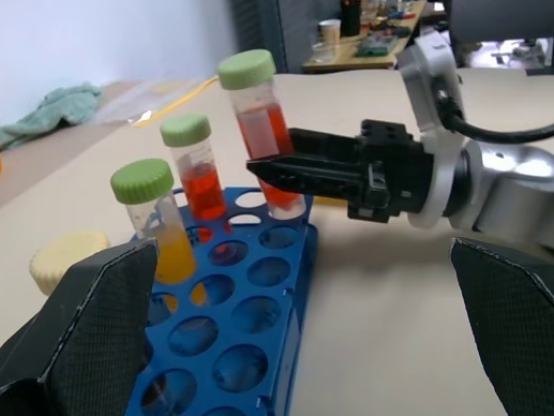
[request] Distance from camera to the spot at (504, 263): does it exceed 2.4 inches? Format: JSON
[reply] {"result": true}
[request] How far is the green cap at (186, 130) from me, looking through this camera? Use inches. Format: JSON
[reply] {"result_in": 11.3}
